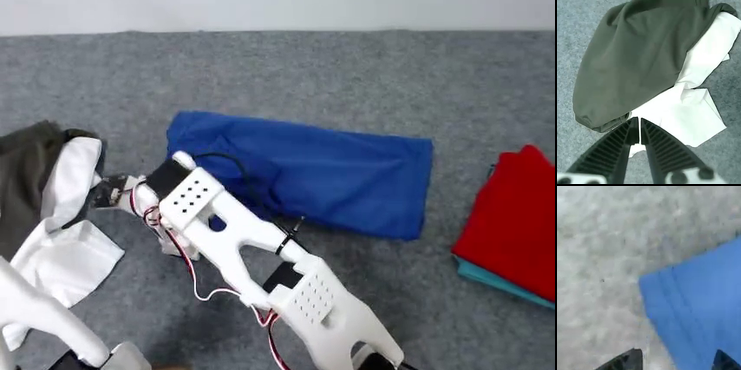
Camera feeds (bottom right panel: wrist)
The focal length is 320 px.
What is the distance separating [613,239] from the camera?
13.3 centimetres

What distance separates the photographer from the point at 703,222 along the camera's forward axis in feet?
0.42

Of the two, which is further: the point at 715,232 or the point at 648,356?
the point at 648,356

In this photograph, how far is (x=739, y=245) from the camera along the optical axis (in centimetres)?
12.9

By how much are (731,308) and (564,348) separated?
0.272ft

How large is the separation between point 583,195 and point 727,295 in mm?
72

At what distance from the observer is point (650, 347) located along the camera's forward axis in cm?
15.2

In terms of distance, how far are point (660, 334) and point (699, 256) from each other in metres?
0.04

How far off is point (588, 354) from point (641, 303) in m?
0.04

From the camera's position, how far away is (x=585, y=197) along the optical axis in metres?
0.13

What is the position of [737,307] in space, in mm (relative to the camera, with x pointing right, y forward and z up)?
(39, 139, -13)

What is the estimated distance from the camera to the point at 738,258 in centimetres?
13.1

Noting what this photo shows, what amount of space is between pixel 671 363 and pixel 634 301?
3.8cm

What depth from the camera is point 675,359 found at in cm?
15.3

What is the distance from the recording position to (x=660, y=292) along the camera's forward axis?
14.0cm

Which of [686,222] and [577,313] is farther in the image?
[577,313]

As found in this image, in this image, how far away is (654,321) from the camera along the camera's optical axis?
5.75 inches

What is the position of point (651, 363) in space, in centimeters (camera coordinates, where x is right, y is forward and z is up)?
(0.1, 15.6, -4.3)

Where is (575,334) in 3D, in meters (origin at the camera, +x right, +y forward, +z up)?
(-0.035, 0.153, -0.027)

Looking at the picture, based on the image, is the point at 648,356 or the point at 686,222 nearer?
the point at 686,222

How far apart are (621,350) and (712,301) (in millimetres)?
51
